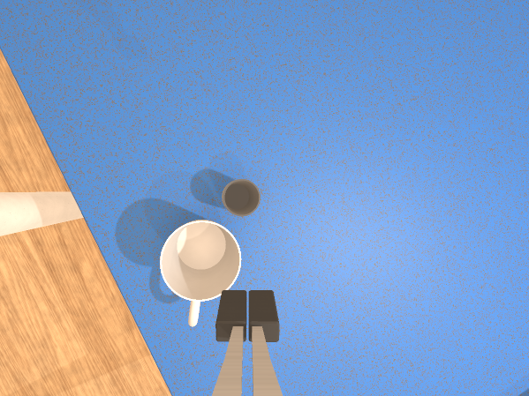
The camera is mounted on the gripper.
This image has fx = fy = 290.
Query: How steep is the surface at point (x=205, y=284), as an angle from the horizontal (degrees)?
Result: 85
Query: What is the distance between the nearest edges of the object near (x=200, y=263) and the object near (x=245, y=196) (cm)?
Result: 1.8
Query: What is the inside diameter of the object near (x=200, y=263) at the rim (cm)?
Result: 7.9
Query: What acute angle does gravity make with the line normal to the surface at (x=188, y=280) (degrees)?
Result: 85
